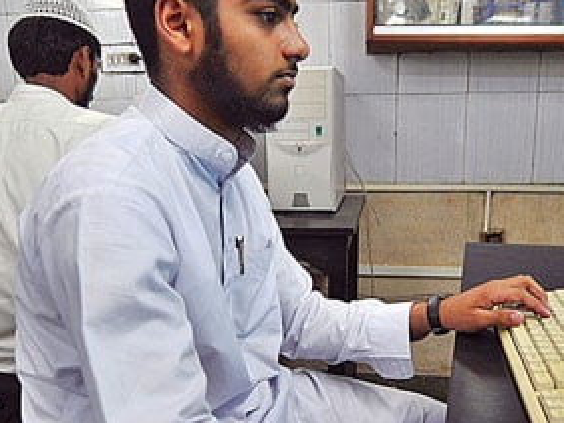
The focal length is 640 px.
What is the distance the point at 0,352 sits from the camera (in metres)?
1.44

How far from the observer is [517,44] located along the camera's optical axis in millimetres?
2097

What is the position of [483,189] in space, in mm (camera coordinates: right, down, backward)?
(731, -72, -2332)

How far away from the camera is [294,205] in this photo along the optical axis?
2.03 meters

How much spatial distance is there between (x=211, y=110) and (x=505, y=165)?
65.9 inches

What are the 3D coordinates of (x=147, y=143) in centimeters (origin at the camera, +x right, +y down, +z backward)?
(-17, -8, -84)

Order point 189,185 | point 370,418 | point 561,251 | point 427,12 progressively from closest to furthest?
point 189,185
point 370,418
point 561,251
point 427,12

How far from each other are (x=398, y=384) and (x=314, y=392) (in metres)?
1.44

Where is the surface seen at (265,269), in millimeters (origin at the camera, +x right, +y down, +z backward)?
(-26, 95, -1022)

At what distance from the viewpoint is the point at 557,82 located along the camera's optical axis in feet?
7.36

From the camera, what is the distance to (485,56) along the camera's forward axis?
2271 mm

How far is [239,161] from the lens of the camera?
0.94 meters

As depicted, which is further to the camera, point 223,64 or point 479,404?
point 223,64

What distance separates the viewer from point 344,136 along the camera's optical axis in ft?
7.74

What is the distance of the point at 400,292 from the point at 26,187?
57.4 inches

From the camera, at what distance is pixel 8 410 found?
229 cm

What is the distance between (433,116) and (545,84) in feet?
1.26

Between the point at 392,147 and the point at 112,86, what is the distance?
1090 millimetres

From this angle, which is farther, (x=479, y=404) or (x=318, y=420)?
(x=318, y=420)

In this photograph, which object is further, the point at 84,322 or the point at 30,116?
the point at 30,116

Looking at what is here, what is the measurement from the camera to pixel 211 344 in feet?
2.69

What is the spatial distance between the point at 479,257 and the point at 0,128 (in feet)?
3.78

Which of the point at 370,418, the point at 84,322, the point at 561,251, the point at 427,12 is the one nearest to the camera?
the point at 84,322
